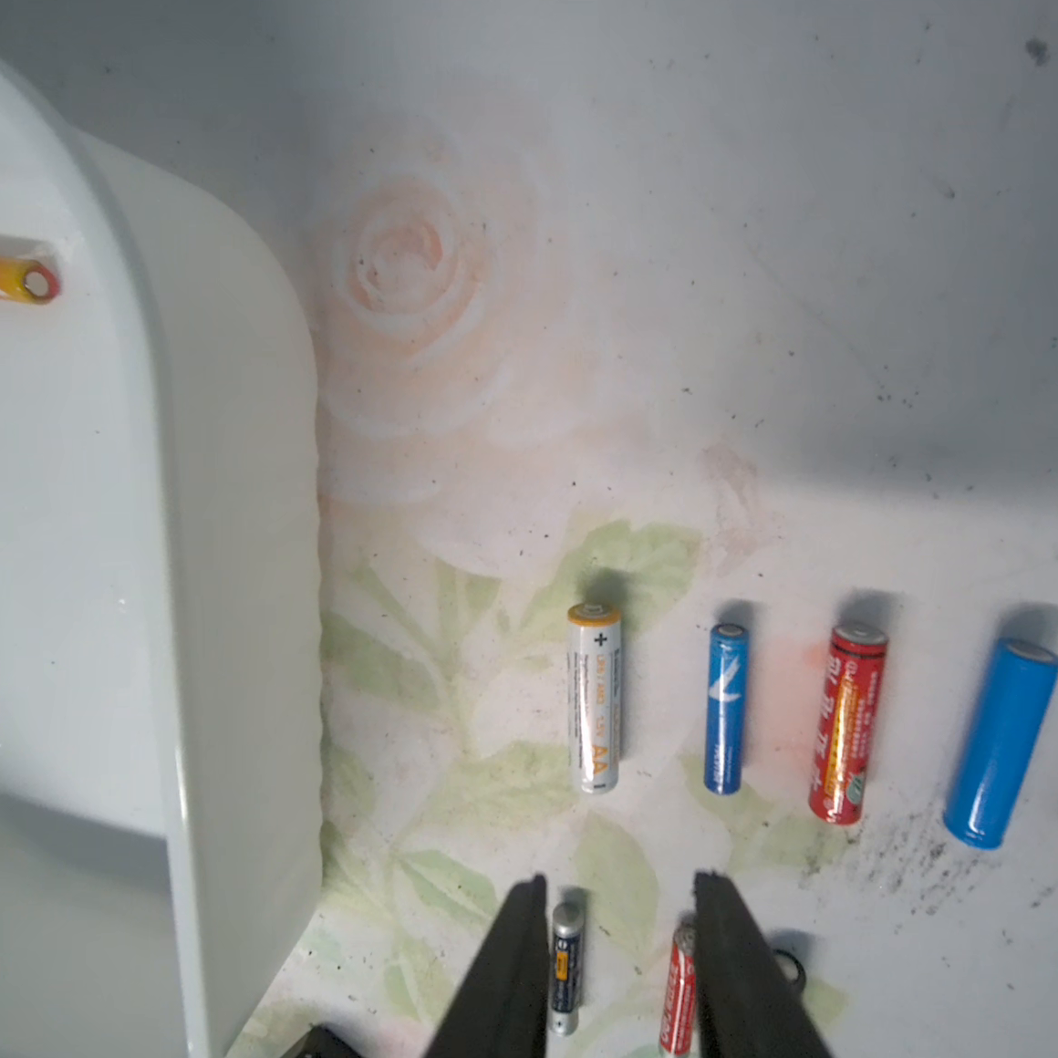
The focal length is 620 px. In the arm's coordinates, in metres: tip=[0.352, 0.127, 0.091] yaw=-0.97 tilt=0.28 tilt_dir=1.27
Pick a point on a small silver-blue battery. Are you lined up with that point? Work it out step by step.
Small silver-blue battery: pixel (728, 653)
Going straight down, the gripper lands at: (657, 672)
Offset right in the picture ~ 0.019 m
Offset up in the picture ~ 0.010 m
Picture right, in the arm's axes = (cos(yaw), sin(yaw)) = (cos(-0.97), sin(-0.97)) = (0.565, -0.825)
Picture up, in the arm's axes = (-sin(yaw), cos(yaw)) = (0.825, 0.565)
Move = offset right * picture right + offset up * picture up = 0.019 * (0.565, -0.825) + 0.010 * (0.825, 0.565) = (0.019, -0.010) m
New position = tip + move = (0.352, 0.127) + (0.019, -0.010) = (0.371, 0.117) m
Length of the move = sqrt(0.019**2 + (-0.010)**2) = 0.021 m
Lined up (within 0.02 m)? 0.021 >= 0.02, so no
